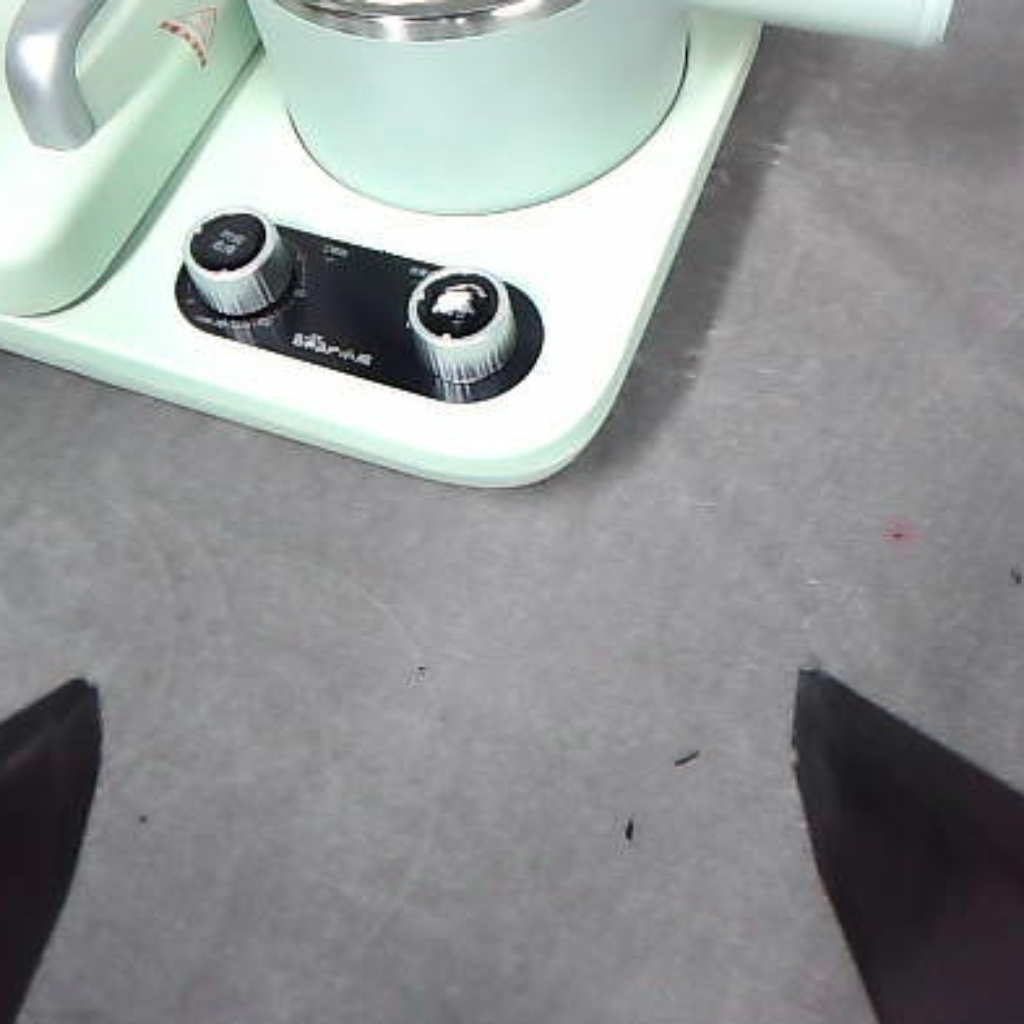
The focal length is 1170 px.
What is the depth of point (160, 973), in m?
0.355
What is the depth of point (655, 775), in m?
0.364
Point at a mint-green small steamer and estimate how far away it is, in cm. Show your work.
Pixel: (485, 100)
Opposite edges: (251, 13), (949, 13)
Apparent span = 949 - 251 = 698 px
Real span: about 21.6 cm
Distance = focal length * real span / apparent span = 1170 * 21.6 / 698 = 36.2 cm
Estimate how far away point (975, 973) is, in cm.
8.8
